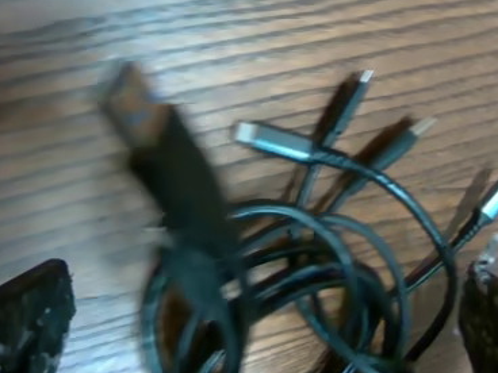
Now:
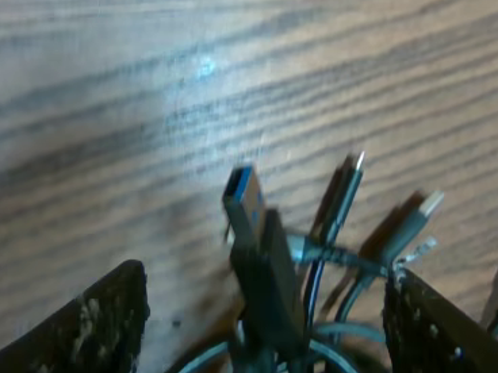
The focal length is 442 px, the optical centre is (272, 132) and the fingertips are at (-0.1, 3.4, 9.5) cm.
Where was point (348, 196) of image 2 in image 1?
[348, 109]
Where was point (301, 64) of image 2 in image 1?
out of view
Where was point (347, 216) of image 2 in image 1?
[347, 127]
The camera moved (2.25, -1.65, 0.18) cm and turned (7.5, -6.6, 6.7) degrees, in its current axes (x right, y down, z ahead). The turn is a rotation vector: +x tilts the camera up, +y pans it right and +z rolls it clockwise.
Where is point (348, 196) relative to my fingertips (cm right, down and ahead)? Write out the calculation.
Same point in image 1: (348, 109)
Lens distortion: small
Corrected for the turn = (348, 109) rotated by (-7.5, 6.6, -6.7) degrees = (402, 155)
Disparity in x = 402 - 348 = 54 px
Pixels from centre = 402 - 272 = 130 px
Depth = (focal length * move right - pixels from centre * move ahead) / disparity = (442 * 2.25 - 130 * 0.18) / 54 = (994.5 - 23.4) / 54 = 971.1 / 54 = 18.0 cm
Right of the camera = (x - centre x) * depth / focal length = (348 - 272) * 18.0 / 442 = 3.1 cm
Down from the camera = (y - centre y) * depth / focal length = (196 - 132) * 18.0 / 442 = 2.6 cm
Offset = (right, down, depth) - fingertips = (3.1, 2.6, 18.0) - (-0.1, 3.4, 9.5) = (3.2, -0.8, 8.5) cm
Would closing now pinch that exact spot? no
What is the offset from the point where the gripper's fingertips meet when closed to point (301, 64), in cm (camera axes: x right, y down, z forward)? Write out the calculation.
Same point in image 1: out of view, so can't triangulate
Depth ≈ 17.4 cm
Right of the camera = (x - centre x) * depth / focal length = (301 - 272) * 17.4 / 442 = 1.1 cm
Down from the camera = (y - centre y) * depth / focal length = (64 - 132) * 17.4 / 442 = -2.7 cm
Offset = (right, down, depth) - fingertips = (1.1, -2.7, 17.4) - (-0.1, 3.4, 9.5) = (1.2, -6.1, 7.9) cm
Would closing now pinch that exact spot? no
